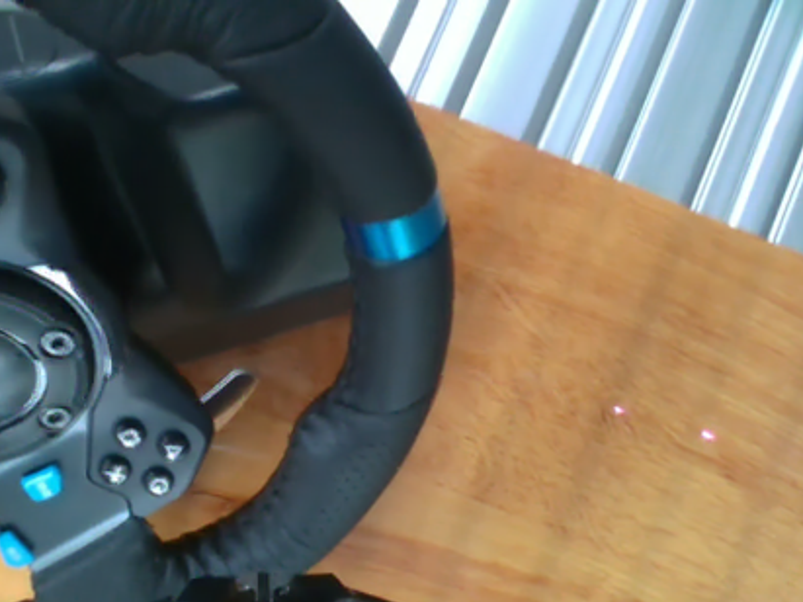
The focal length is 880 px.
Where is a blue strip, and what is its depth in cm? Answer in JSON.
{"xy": [393, 241], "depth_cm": 22.4}
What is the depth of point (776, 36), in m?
0.429
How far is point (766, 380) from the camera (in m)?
0.411
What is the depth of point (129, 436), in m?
0.273
